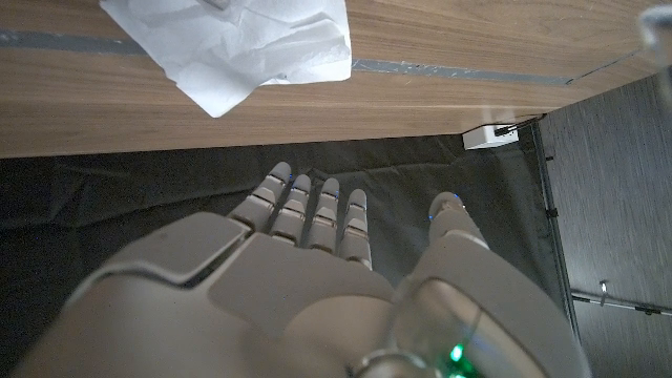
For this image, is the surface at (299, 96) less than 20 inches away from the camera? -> Yes.
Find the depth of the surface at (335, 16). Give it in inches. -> Around 7.0 inches.
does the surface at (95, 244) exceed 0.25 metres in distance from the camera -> Yes.
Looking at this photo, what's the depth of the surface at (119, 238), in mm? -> Around 382 millimetres.
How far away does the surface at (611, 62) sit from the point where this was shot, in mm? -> Around 374 millimetres.
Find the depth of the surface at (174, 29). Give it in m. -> Around 0.148 metres.
